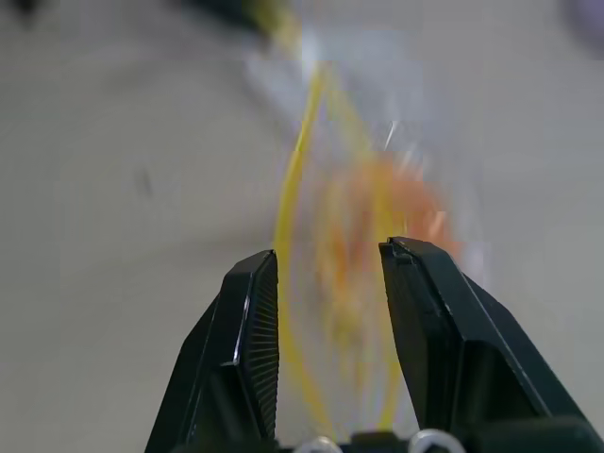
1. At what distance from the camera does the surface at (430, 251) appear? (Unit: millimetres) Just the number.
77
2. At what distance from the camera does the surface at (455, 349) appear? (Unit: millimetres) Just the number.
61
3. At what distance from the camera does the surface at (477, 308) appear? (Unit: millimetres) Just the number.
64
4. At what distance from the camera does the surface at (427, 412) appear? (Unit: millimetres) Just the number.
67
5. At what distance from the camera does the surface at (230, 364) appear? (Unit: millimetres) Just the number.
61
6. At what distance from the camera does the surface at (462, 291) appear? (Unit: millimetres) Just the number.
67
